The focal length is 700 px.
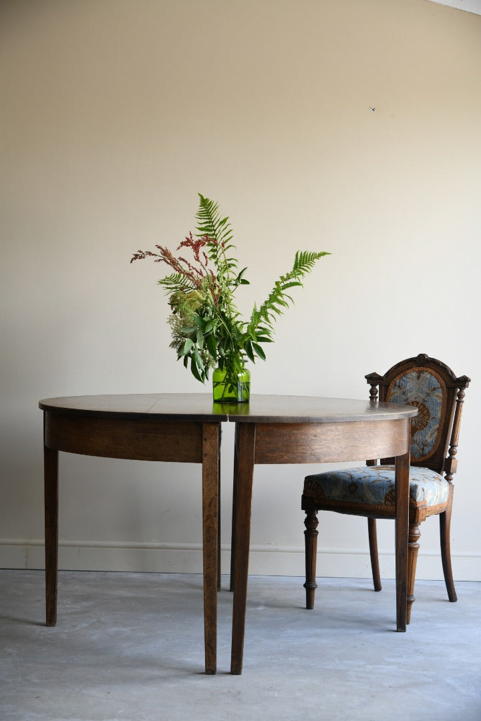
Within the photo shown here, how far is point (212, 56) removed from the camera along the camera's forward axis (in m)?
3.20

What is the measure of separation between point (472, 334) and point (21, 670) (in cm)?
227

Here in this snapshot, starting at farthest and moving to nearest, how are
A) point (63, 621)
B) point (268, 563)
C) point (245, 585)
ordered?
point (268, 563) → point (63, 621) → point (245, 585)

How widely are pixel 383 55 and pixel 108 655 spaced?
274cm

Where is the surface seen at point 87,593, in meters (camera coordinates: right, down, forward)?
(-0.60, 0.91, 2.74)

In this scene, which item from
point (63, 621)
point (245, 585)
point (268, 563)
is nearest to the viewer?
point (245, 585)

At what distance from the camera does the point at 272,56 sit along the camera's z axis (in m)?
3.20

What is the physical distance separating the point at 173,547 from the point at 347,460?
1398mm

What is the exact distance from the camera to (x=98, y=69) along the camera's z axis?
320cm

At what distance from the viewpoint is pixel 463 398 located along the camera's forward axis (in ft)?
8.76

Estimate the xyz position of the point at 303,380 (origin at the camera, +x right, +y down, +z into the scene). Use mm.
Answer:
(286, 92, 3166)

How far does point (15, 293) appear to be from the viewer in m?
3.19

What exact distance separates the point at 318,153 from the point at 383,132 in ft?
1.02

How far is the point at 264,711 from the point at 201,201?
4.85 ft

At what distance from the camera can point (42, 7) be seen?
3207mm

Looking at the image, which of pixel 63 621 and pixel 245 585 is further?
pixel 63 621

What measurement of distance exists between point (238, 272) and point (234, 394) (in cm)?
99

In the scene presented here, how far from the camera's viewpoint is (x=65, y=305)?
3184mm

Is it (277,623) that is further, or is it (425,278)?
(425,278)

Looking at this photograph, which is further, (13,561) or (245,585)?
(13,561)

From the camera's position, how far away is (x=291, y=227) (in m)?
3.18

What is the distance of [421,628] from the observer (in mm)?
2391

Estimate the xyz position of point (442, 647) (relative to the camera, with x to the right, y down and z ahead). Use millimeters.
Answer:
(639, 907, 2211)
